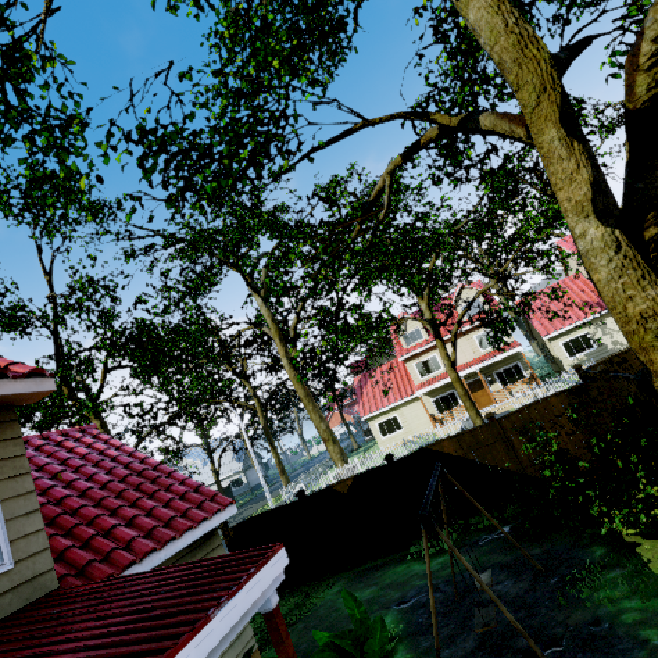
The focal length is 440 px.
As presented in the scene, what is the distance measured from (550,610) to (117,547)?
720 cm

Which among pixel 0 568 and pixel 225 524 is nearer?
pixel 0 568

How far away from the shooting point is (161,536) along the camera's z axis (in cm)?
837

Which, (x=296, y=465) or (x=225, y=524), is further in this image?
(x=296, y=465)

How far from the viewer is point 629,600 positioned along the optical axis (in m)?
7.01

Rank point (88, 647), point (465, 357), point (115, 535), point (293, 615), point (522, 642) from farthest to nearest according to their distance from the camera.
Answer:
point (465, 357) → point (293, 615) → point (115, 535) → point (522, 642) → point (88, 647)

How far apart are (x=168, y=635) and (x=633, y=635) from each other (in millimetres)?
6290

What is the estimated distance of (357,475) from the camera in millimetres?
13616

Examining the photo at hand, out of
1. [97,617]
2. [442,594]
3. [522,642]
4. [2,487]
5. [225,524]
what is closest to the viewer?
[97,617]

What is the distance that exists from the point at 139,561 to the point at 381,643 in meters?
4.59

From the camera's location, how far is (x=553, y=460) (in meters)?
10.5

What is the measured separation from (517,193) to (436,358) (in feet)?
98.9

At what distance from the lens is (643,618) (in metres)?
6.57

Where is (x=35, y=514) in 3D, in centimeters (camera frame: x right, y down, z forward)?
(-386, 242, 577)

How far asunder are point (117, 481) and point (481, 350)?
29257 mm

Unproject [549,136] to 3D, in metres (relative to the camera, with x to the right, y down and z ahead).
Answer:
(1.69, -1.50, 3.45)

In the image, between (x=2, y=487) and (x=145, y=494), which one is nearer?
(x=2, y=487)

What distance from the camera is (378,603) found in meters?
10.4

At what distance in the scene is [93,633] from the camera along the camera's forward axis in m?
3.76

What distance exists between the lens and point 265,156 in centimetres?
514

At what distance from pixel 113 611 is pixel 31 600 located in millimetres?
1948

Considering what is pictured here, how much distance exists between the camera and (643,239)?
3284 mm

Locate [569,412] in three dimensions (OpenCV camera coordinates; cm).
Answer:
(546, 188, 1058)
